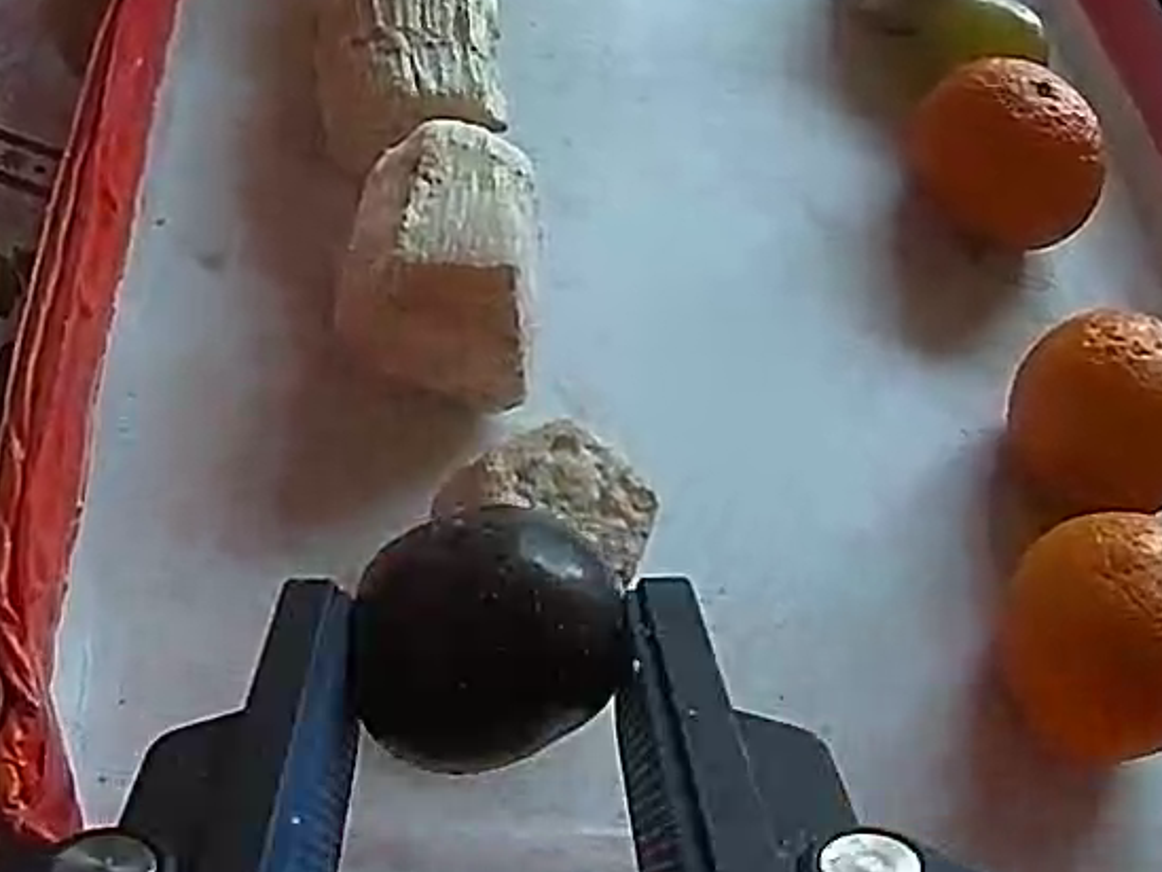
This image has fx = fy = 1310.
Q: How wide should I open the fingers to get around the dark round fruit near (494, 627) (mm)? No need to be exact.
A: 24 mm.
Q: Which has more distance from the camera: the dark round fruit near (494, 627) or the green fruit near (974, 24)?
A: The green fruit.
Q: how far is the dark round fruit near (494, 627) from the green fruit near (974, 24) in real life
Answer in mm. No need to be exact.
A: 182 mm.
